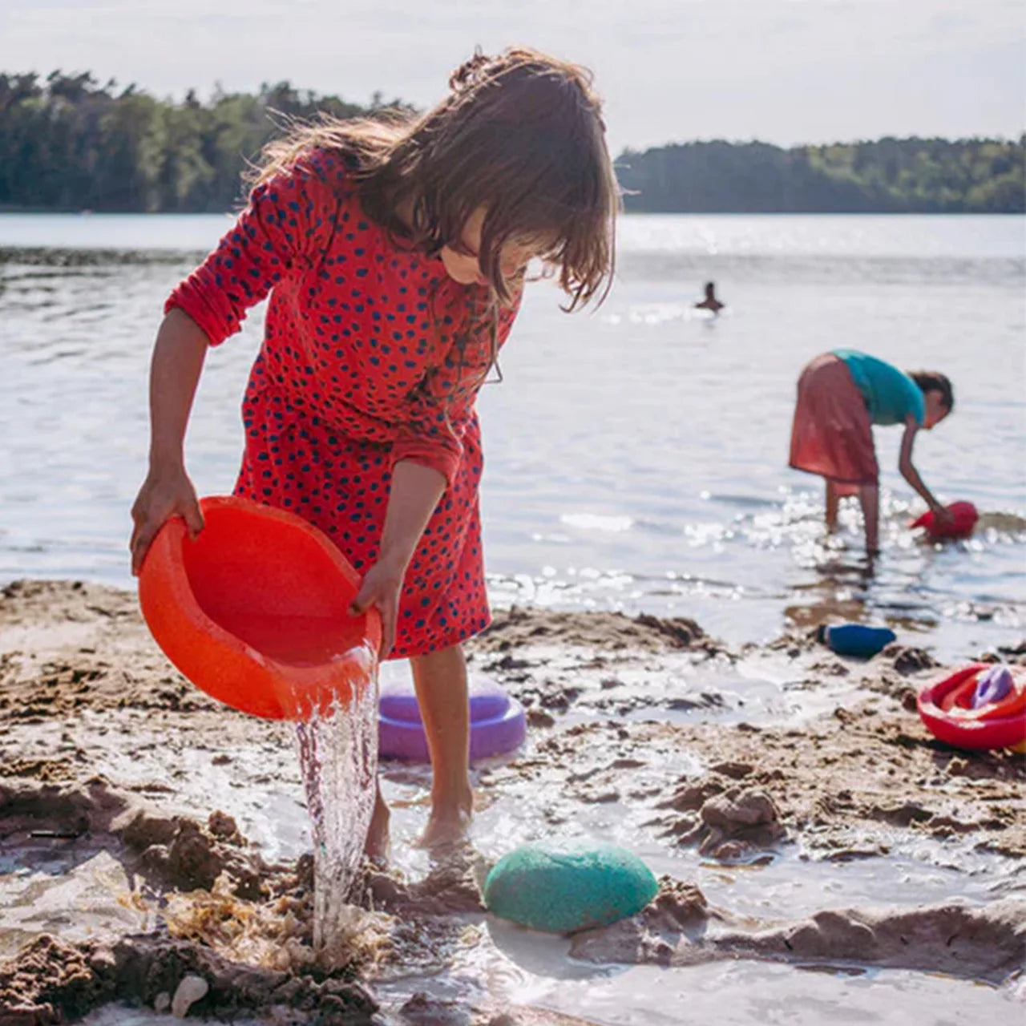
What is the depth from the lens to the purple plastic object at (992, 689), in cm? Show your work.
Opposite edges: (971, 703), (1012, 674)
True size parallel to the image plane ≈ 14.3 cm
Size in pixels = sqrt((1012 - 971)^2 + (703 - 674)^2) = 50 px
Focal length ≈ 1520 px
Depth = focal length * true size / size in pixels = 1520 * 14.3 / 50 = 434.7 cm
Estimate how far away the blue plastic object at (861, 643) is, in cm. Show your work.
Opposite edges: (819, 630), (894, 640)
True size parallel to the image plane ≈ 27.1 cm
Size in pixels = sqrt((894 - 819)^2 + (640 - 630)^2) = 76 px
Depth = focal length * true size / size in pixels = 1520 * 27.1 / 76 = 542.0 cm
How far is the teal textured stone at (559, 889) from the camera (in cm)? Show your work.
Opposite edges: (482, 890), (657, 893)
True size parallel to the image plane ≈ 34.9 cm
Size in pixels = sqrt((657 - 482)^2 + (893 - 890)^2) = 175 px
Depth = focal length * true size / size in pixels = 1520 * 34.9 / 175 = 303.1 cm
